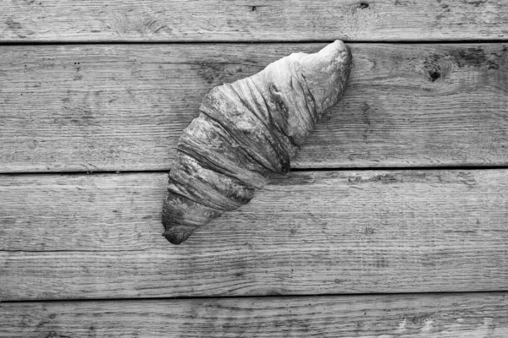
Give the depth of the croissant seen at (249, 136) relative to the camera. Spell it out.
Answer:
Four hundred fifty-eight millimetres
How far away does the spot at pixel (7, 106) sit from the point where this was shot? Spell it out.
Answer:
Four hundred ninety-two millimetres
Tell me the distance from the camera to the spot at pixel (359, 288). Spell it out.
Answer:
Five hundred eight millimetres
